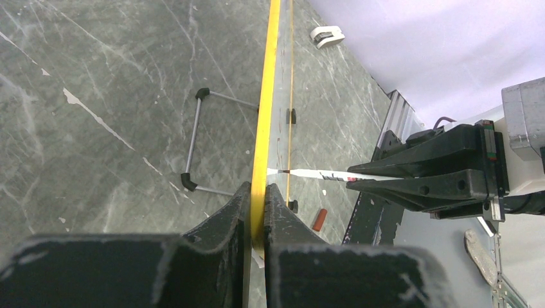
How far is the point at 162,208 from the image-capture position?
31.9cm

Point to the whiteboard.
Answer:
[265, 97]

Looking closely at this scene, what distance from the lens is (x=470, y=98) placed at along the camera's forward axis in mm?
728

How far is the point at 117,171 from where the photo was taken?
305 mm

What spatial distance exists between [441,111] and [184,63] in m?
0.722

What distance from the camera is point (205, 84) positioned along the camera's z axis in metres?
0.416

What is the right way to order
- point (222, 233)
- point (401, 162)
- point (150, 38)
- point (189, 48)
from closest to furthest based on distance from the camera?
1. point (222, 233)
2. point (401, 162)
3. point (150, 38)
4. point (189, 48)

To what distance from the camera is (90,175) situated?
0.948 ft

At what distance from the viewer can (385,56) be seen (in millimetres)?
758

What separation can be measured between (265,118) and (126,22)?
348mm

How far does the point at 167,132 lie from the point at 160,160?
3.9cm

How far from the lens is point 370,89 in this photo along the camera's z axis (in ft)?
2.367

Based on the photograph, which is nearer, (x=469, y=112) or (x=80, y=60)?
(x=80, y=60)

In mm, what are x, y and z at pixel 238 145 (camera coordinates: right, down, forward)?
(-49, -16, 410)

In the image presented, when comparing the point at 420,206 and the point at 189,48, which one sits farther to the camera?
the point at 189,48

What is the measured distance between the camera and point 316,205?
46.5 centimetres

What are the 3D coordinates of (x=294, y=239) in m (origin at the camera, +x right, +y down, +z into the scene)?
(0.006, 0.023, 0.076)

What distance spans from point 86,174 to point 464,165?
1.177 ft
